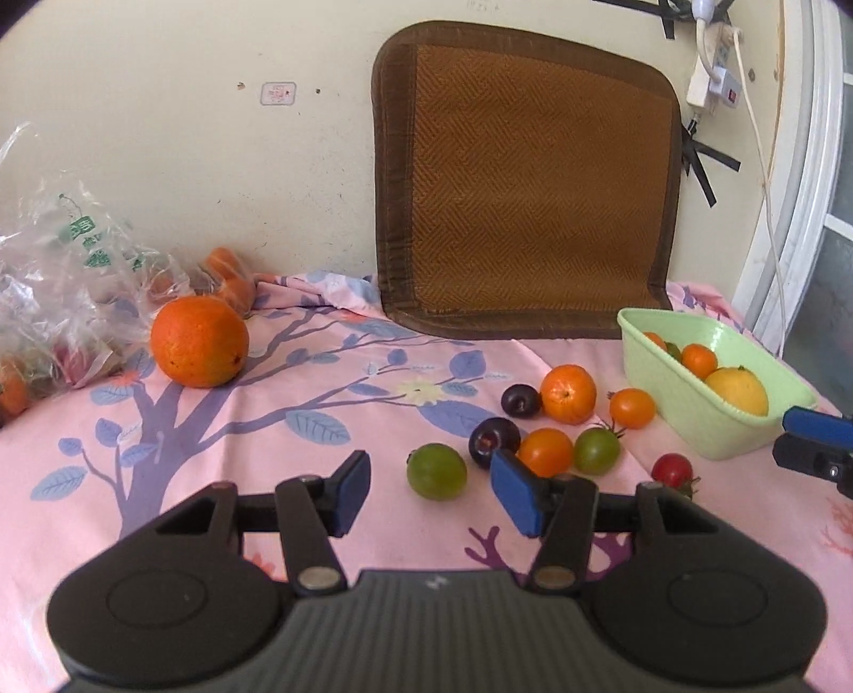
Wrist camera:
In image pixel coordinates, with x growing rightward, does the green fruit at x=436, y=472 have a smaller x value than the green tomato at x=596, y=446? Yes.
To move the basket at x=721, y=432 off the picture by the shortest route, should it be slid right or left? Right.
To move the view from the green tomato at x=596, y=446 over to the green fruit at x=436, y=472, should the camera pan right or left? Left.
